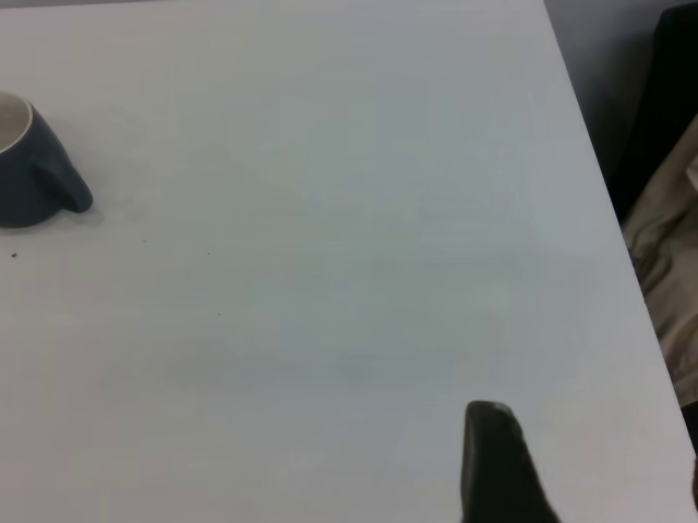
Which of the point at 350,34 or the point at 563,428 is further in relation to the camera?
the point at 350,34

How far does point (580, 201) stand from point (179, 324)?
0.364 meters

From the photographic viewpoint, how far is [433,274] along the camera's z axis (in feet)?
1.826

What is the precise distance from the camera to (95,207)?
0.600 meters

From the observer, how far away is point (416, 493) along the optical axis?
18.14 inches

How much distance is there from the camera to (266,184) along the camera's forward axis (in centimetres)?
61.2

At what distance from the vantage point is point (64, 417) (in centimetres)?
49.4

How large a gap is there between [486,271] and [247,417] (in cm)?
22.9

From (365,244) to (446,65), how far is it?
0.241m

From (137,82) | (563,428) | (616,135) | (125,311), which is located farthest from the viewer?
(616,135)

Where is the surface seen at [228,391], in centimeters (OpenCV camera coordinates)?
(-8.7, 9.4, 50.3)

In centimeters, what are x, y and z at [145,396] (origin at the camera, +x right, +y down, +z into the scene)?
(-14.9, 9.7, 50.2)

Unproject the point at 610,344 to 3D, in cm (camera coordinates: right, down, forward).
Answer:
(20.7, 6.1, 51.9)

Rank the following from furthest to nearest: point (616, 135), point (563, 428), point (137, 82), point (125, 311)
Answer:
1. point (616, 135)
2. point (137, 82)
3. point (125, 311)
4. point (563, 428)

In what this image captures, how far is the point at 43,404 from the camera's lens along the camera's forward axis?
1.639 feet

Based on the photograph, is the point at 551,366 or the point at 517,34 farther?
the point at 517,34

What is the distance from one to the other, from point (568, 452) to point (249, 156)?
0.378 m

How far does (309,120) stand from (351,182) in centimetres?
9.0

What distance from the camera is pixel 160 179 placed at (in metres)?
0.617

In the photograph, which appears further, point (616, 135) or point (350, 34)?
point (616, 135)

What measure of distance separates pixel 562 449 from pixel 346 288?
20.4 cm

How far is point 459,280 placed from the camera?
553 millimetres

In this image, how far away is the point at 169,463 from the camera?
0.474 metres
